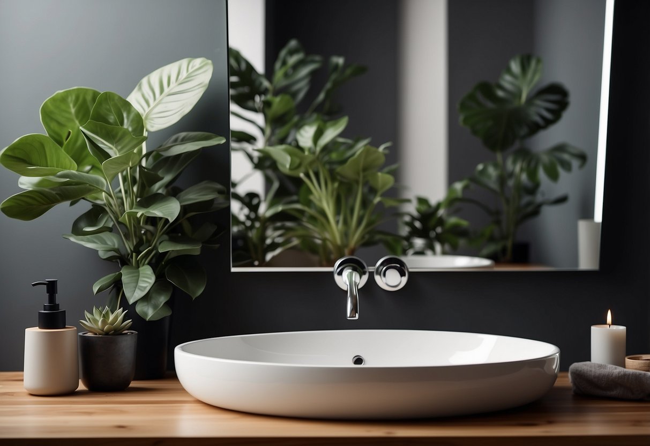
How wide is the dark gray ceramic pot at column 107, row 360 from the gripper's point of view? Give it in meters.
0.09 m
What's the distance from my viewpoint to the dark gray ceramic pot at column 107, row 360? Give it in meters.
1.51 m
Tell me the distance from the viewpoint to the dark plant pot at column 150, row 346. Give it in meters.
1.61 m
